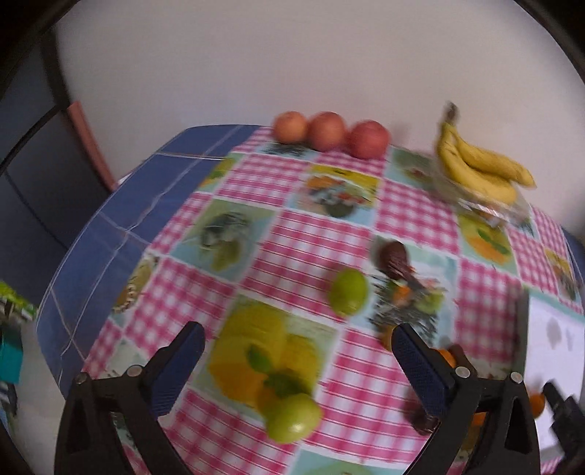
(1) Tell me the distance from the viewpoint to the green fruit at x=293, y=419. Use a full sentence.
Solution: The depth of the green fruit at x=293, y=419 is 13.8 cm.
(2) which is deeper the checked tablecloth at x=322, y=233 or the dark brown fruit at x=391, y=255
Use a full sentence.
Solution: Of the pair the checked tablecloth at x=322, y=233 and the dark brown fruit at x=391, y=255, the one farther out is the checked tablecloth.
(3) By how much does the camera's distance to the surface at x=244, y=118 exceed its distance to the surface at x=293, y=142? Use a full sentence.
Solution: The extra depth of the surface at x=244, y=118 over the surface at x=293, y=142 is 8.3 cm.
